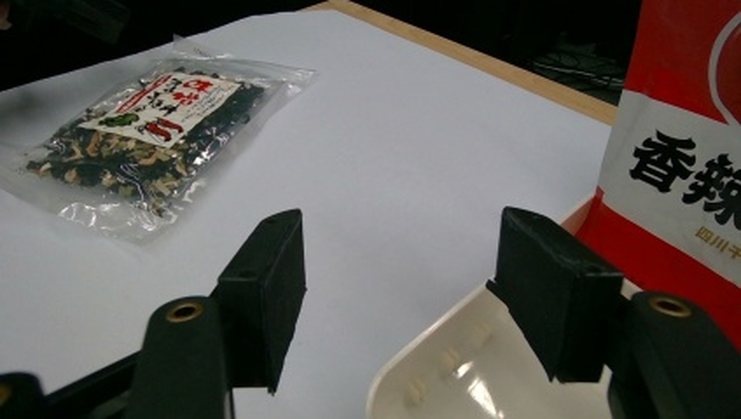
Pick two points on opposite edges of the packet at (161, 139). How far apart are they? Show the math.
Actual span: about 26.1 cm
Edge pixels: (59, 213), (267, 63)
Span in pixels = sqrt((267 - 59)^2 + (213 - 63)^2) = 256 px
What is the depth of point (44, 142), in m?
0.351
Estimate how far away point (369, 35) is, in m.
0.520
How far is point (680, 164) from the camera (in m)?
0.178
